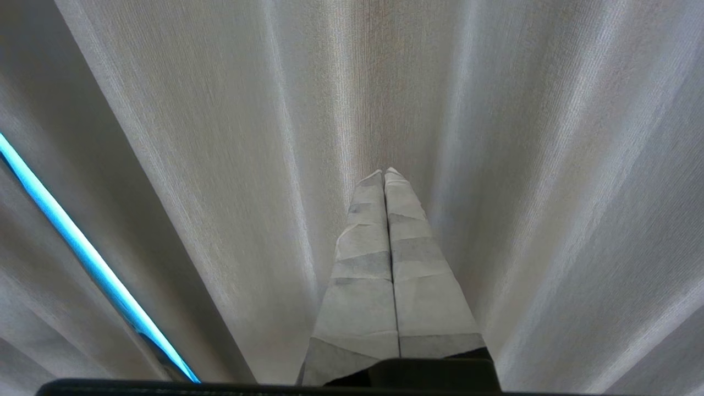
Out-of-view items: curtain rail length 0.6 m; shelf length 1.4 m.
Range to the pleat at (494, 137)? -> Estimated at 619 mm.
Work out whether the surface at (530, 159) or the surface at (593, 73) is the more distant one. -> The surface at (530, 159) is deeper.
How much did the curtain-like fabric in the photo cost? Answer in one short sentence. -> The photo can't tell you what the fabric cost.
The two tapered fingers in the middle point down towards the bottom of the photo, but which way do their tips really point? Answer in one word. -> Up
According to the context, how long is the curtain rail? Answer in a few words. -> 0.6 m long
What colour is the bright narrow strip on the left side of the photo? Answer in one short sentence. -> The bright strip is light blue.
